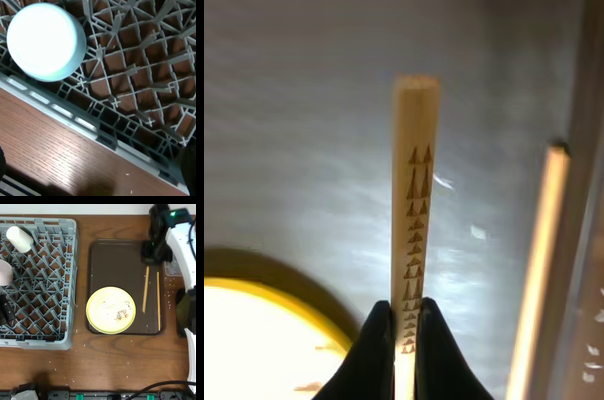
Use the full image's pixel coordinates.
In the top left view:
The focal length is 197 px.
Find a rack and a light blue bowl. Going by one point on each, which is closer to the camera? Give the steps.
Rack: pixel (149, 99), depth ≈ 34.9 cm
Light blue bowl: pixel (47, 41), depth ≈ 26.5 cm
Depths: 26.5 < 34.9
Closer: light blue bowl
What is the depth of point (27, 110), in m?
0.362
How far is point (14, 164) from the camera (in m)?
0.365
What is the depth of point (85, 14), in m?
0.345
